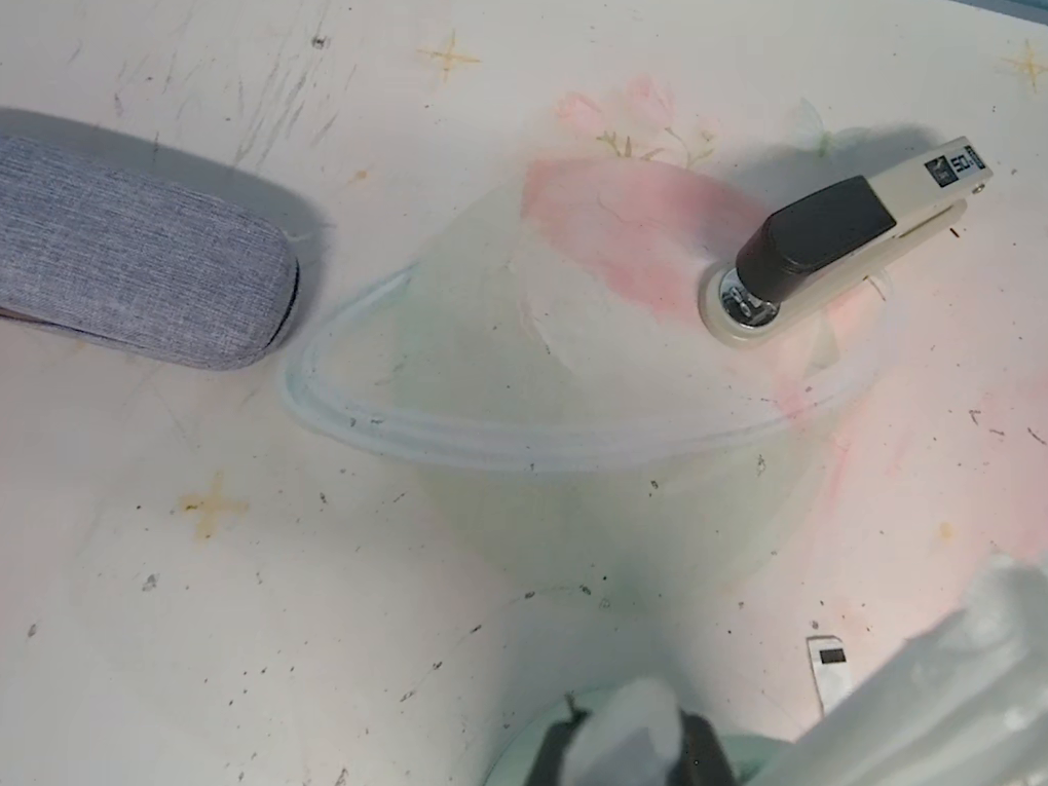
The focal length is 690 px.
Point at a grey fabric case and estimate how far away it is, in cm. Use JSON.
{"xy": [46, 244], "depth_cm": 24.0}
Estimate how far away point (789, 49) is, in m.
0.372
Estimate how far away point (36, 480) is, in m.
0.244
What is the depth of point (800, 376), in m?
0.308
